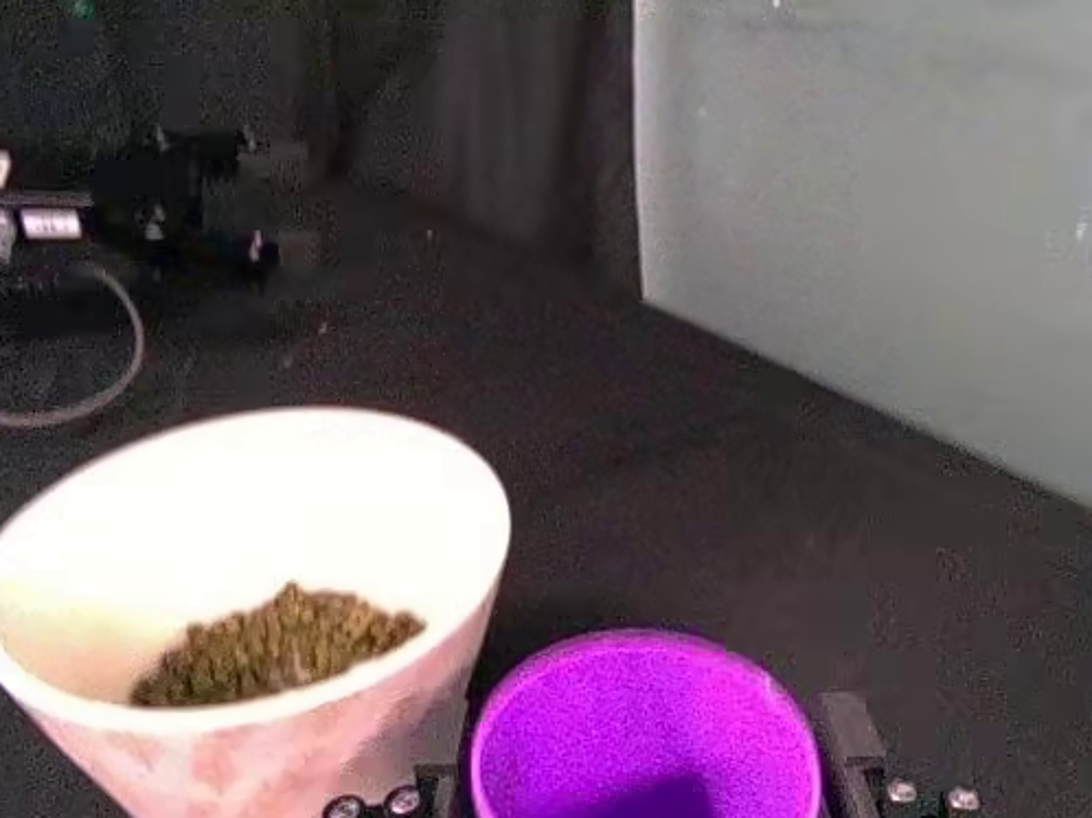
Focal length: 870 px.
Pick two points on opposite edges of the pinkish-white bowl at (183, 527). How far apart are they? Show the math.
Real span ≈ 12.8 cm
Edge pixels: (80, 766), (445, 434)
Span in pixels = √((445 − 80)² + (766 − 434)²) = 493 px
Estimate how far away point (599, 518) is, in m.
0.386
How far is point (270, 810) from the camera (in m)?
0.197
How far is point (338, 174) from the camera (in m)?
0.907
